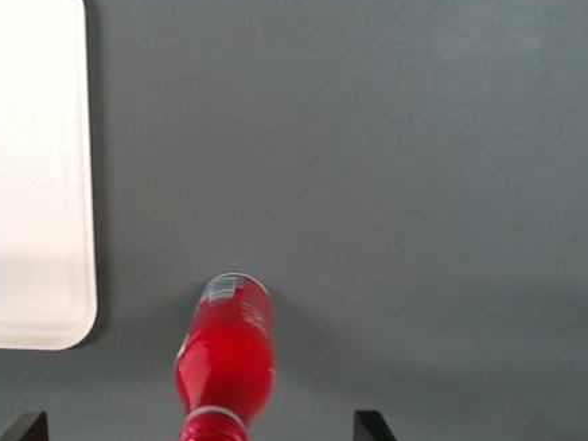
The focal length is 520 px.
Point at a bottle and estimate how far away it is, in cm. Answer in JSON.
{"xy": [224, 366], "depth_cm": 24.7}
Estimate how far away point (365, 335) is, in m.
0.38
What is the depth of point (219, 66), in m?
0.34
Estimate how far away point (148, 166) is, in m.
0.36
